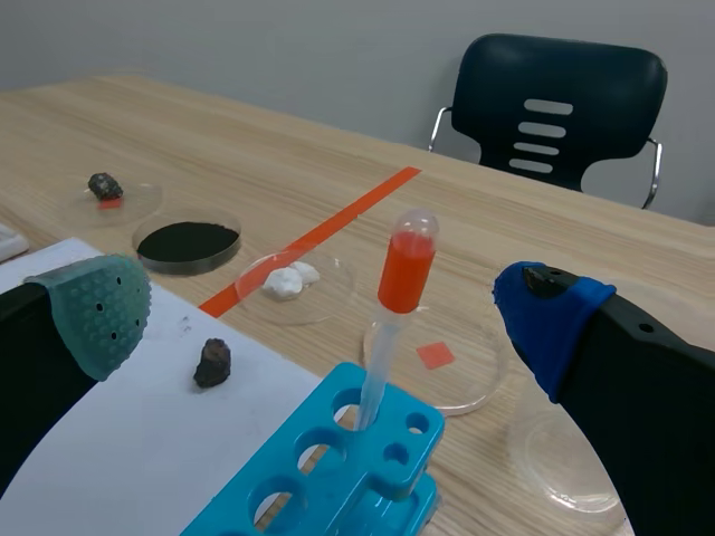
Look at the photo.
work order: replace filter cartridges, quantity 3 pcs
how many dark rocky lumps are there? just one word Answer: two
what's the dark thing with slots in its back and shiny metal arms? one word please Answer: chair
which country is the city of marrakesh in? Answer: morocco
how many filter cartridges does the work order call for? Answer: it calls for 3 pcs.
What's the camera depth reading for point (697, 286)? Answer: 0.378 m
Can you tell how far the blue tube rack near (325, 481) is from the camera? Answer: 0.147 m
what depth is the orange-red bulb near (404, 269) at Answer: 0.116 m
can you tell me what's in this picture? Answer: a wooden table holds a blue rack with a red-filled pipette, some clear dishes, dark lumps and a sheet of white paper, with gripper fingers on either side.
